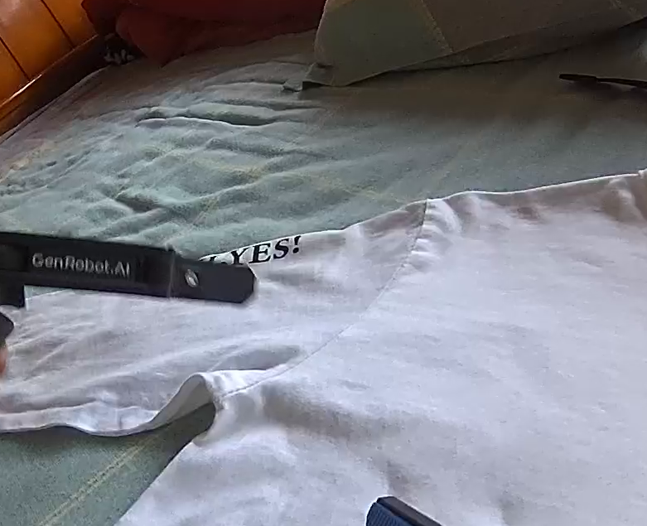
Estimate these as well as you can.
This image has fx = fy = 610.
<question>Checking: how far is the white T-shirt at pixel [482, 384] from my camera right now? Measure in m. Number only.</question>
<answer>0.230</answer>
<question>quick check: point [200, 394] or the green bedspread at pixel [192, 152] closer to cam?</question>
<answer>point [200, 394]</answer>
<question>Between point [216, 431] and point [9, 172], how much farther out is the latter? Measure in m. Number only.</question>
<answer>0.569</answer>
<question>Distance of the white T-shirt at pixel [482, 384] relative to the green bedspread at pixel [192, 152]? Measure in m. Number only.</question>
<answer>0.402</answer>
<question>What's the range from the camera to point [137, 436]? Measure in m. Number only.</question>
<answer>0.274</answer>
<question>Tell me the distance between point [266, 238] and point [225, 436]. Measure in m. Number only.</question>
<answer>0.160</answer>
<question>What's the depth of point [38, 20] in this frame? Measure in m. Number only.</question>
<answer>1.104</answer>
